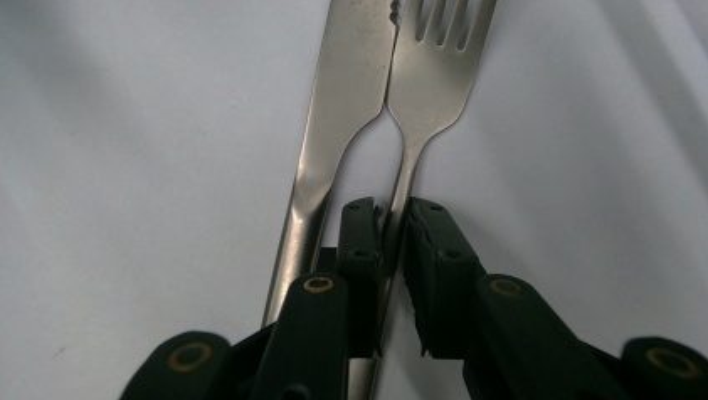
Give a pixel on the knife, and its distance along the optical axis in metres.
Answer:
(343, 100), 0.103 metres

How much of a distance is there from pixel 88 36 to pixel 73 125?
0.027 meters

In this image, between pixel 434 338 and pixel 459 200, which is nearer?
pixel 434 338

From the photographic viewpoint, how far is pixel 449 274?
0.069 meters

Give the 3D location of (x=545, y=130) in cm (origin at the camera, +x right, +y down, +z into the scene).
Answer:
(5.3, -1.9, 10.0)

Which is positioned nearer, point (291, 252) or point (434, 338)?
point (434, 338)

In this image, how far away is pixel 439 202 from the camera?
0.339 ft

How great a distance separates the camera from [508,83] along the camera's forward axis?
0.327 feet

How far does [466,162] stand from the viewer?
102 millimetres

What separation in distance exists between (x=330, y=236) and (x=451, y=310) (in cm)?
4.1

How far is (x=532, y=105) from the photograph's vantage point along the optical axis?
0.100 meters

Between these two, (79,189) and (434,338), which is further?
(79,189)

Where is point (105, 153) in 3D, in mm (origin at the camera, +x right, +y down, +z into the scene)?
(-76, -14, 111)

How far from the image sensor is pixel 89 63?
0.358 ft

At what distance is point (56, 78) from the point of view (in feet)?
0.362

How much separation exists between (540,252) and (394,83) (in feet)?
0.206

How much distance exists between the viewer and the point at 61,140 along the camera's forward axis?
0.366 feet

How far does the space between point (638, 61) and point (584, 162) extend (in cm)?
2.9
